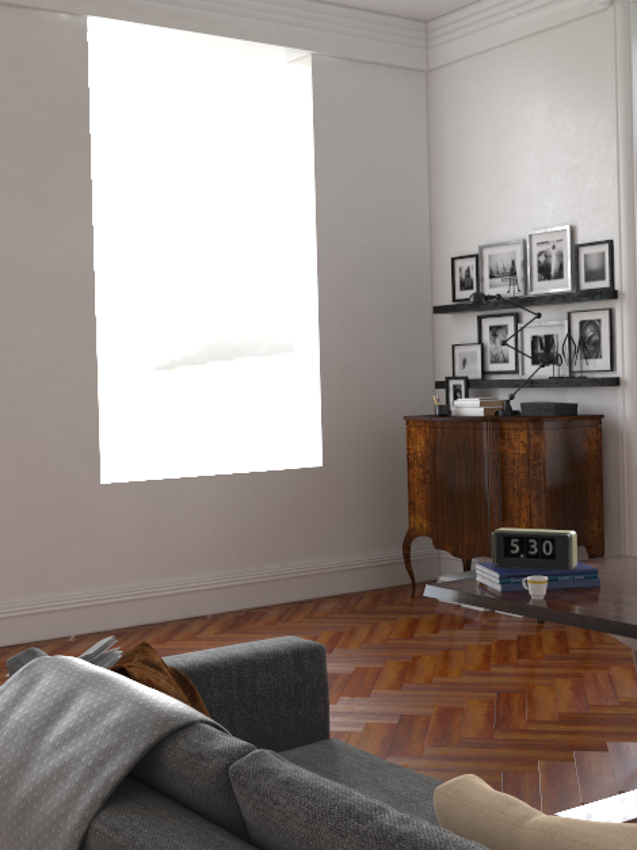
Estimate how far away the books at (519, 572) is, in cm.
410.0
